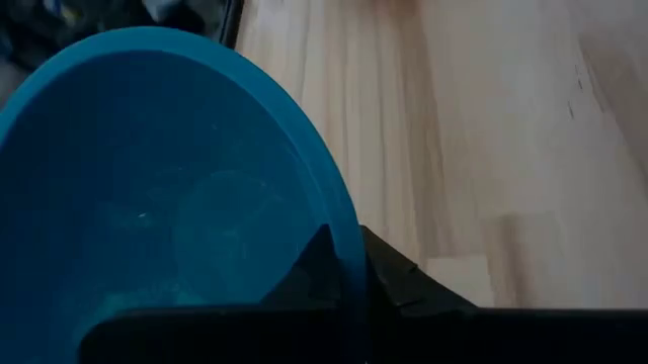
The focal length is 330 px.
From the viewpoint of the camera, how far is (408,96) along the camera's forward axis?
30.8 cm

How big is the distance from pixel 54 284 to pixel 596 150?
319 millimetres

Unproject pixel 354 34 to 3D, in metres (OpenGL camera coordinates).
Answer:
(0.033, 0.173, -0.376)

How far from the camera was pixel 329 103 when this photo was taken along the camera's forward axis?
35.5 centimetres

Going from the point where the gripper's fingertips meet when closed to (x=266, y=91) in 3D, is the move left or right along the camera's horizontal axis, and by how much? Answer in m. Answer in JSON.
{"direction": "left", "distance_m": 0.027}

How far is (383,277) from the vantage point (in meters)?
0.070

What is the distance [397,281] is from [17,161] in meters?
0.156

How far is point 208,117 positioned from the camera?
130 millimetres

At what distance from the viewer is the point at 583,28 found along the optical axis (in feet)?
0.825

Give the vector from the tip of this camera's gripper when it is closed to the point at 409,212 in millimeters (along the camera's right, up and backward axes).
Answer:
(57, -3, -155)

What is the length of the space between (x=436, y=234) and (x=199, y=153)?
181 millimetres

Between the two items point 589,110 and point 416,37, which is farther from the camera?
point 416,37

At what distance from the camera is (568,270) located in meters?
0.201

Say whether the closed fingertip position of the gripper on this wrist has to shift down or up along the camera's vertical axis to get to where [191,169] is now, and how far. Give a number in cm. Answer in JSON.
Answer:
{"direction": "up", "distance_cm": 2.6}

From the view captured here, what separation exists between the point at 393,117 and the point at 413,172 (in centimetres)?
6.2

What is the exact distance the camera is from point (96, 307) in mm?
149

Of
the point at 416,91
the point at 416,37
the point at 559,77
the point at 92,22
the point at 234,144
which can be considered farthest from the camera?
the point at 92,22

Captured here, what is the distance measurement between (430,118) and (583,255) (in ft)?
0.492

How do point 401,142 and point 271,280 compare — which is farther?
point 401,142

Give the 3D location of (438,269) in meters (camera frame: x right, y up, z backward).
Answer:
(0.082, -0.061, -0.238)

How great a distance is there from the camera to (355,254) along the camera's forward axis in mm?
83

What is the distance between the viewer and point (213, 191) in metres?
0.149

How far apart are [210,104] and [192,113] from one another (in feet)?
0.035

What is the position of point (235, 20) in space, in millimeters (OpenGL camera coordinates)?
(-146, 264, -522)

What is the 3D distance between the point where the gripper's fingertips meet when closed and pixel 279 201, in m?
0.042

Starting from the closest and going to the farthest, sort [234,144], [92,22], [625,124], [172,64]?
[172,64] → [234,144] → [625,124] → [92,22]
